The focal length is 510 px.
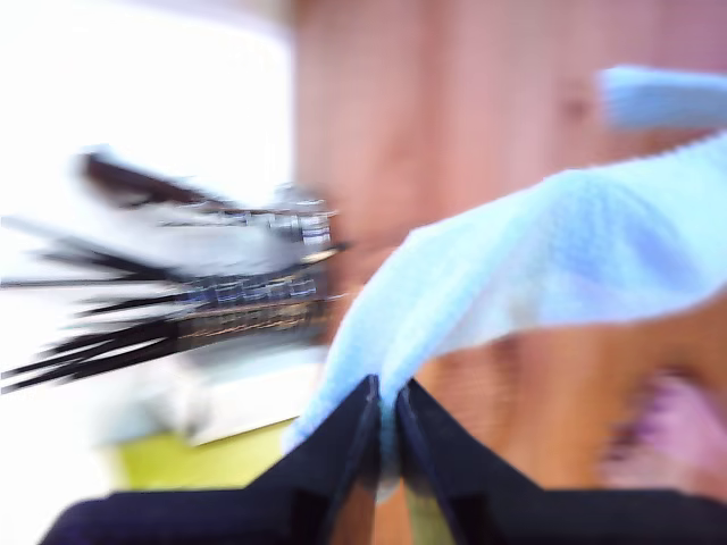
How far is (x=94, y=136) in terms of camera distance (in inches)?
17.15

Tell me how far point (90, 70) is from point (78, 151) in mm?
68

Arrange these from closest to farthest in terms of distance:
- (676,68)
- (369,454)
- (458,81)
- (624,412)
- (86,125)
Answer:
(369,454) → (676,68) → (624,412) → (458,81) → (86,125)

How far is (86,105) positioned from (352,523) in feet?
1.484

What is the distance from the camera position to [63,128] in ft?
1.377

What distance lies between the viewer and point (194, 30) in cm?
48.4

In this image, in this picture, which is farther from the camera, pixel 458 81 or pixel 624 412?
pixel 458 81

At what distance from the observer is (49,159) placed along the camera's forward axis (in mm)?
416

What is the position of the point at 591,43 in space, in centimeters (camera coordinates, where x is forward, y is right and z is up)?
(30.6, 13.0, 14.0)

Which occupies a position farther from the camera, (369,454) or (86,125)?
(86,125)

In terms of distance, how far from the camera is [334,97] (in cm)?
49.2

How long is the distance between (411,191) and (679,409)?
9.60 inches

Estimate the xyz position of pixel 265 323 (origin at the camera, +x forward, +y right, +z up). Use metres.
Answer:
(0.474, -0.098, -0.041)

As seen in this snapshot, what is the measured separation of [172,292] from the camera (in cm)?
42.9

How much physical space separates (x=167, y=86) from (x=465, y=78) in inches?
10.75

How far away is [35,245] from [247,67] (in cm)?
25.9

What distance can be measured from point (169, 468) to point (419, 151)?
13.00 inches

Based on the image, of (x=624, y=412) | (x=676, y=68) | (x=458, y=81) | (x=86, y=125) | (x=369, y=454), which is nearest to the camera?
(x=369, y=454)

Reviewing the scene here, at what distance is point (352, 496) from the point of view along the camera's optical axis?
0.088 meters

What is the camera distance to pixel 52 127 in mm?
415

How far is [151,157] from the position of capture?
0.468 m

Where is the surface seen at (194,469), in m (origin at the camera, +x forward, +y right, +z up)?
(0.433, -0.148, -0.160)

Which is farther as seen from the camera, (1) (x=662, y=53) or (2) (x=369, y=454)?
(1) (x=662, y=53)
